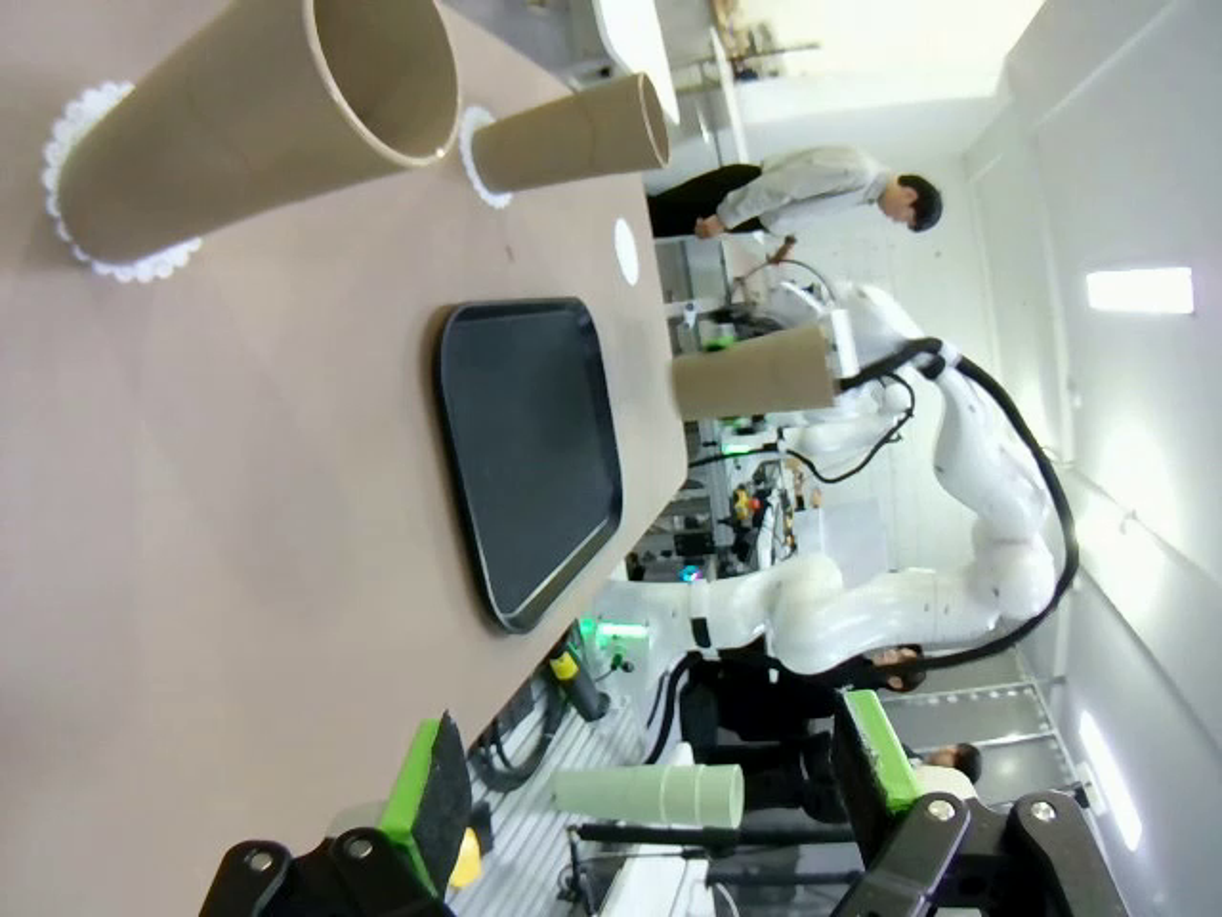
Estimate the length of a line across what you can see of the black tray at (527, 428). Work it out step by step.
True size ≈ 26.1 cm
Opposite edges: (506, 302), (557, 593)
Apparent size = √((557 - 506)² + (593 - 302)²) = 295 px
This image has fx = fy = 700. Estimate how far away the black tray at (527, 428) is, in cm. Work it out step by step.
Distance = focal length × true size / apparent size = 700 × 26.1 / 295 = 61.9 cm
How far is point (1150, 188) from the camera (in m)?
1.934
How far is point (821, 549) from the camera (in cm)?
255.0
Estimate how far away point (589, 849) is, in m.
0.851
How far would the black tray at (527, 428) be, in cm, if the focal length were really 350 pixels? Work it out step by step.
Distance = focal length × true size / apparent size = 350 × 26.1 / 295 = 31.0 cm
